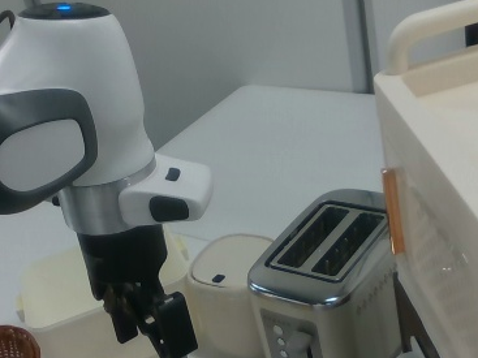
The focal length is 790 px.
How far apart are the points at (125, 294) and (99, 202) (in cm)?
11.1
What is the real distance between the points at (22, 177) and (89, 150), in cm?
5.7
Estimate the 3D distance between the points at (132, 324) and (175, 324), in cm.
13.0
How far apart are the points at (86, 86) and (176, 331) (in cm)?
22.5
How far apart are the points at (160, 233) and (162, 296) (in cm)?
5.5
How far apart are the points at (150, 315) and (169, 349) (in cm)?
4.3
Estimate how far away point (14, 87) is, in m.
0.553
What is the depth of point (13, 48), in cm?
56.7
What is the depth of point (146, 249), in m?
0.676
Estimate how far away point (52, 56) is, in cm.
56.6
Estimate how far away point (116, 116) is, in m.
0.605
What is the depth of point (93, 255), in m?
0.674
